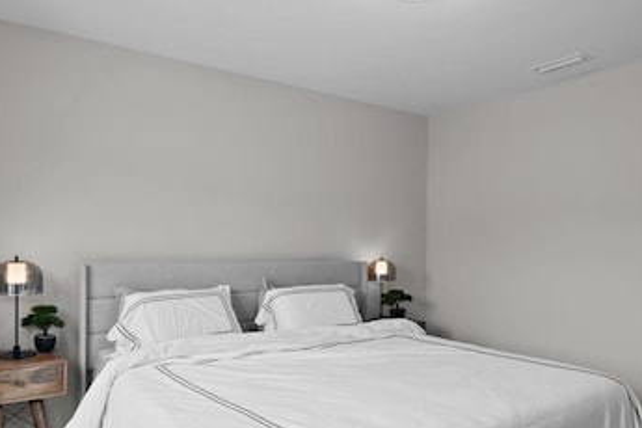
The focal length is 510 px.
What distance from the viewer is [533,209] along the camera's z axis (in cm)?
393

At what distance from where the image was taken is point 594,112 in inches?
141

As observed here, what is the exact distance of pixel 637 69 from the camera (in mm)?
3381

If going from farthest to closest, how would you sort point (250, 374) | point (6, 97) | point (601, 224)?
point (601, 224) → point (6, 97) → point (250, 374)

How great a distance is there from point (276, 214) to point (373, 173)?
103 cm

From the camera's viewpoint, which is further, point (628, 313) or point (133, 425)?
point (628, 313)

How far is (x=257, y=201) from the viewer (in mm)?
3724

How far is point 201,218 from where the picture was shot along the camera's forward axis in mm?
3470

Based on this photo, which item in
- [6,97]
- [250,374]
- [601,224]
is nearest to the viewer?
[250,374]

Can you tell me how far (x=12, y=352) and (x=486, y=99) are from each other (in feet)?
12.3

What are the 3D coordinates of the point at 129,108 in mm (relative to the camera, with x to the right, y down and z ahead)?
(-1181, -630, 3242)

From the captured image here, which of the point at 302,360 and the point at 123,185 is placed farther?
the point at 123,185

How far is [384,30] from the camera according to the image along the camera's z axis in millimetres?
2988

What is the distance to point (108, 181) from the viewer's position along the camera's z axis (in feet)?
10.3

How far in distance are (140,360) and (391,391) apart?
1.19m

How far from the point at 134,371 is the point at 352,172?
8.28 ft

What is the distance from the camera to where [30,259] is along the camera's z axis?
2836mm

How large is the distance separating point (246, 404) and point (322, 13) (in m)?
2.01

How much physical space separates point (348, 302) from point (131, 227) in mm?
1512

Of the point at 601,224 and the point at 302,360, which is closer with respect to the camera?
the point at 302,360

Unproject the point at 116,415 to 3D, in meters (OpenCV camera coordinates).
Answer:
(-0.83, 0.83, 2.02)

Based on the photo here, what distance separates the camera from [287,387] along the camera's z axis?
201 cm

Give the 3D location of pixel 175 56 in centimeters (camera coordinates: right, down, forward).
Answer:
(-92, -98, 338)
